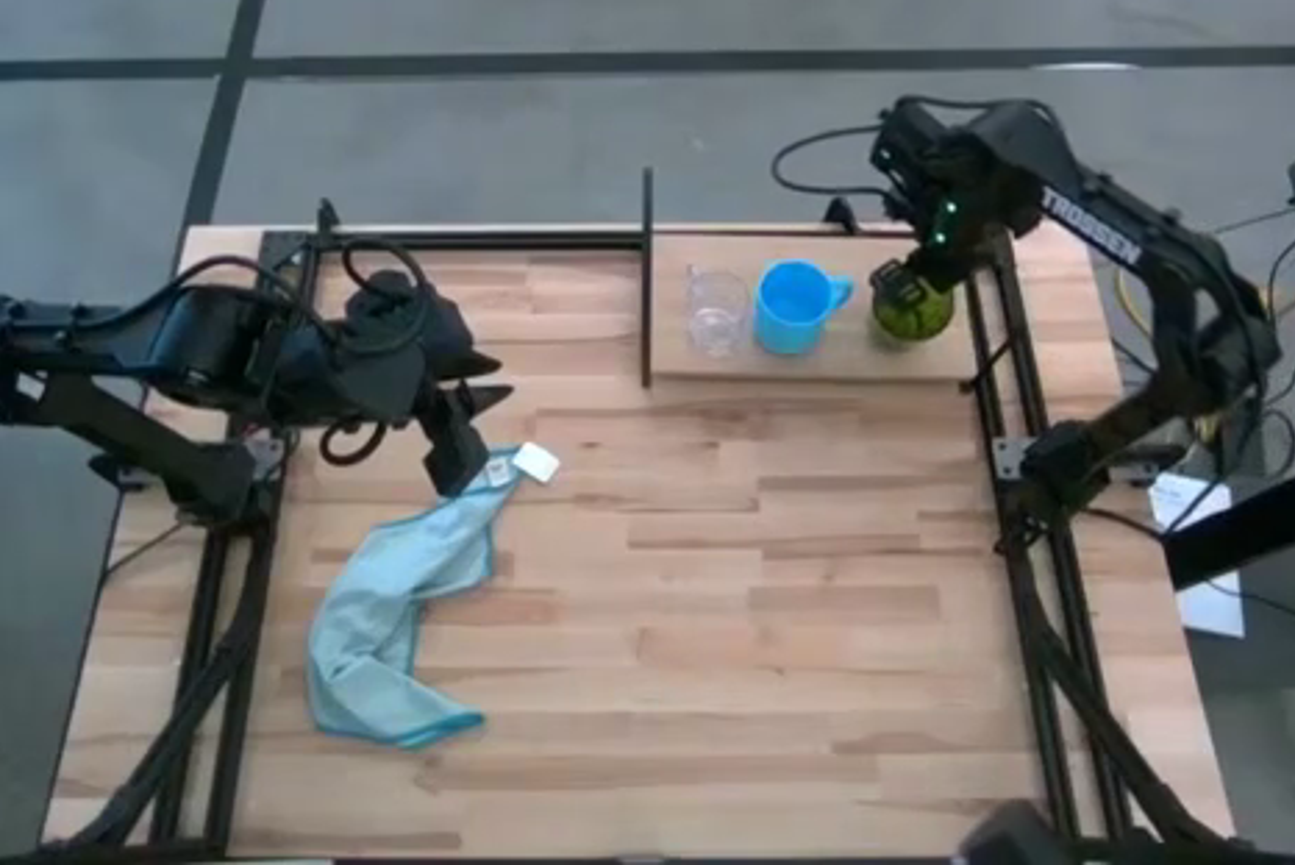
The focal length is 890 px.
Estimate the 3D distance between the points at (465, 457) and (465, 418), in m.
0.032
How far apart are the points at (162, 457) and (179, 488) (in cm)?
5.5
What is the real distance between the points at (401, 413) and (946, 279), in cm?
56.7
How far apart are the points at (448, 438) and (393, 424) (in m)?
0.066
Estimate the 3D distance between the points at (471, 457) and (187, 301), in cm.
21.0
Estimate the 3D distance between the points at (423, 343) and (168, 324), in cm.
16.0
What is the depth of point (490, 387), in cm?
71.0
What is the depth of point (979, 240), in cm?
85.0
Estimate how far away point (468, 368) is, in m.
0.730
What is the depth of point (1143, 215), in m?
0.685
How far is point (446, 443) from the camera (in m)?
0.634
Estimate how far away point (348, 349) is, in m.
0.539
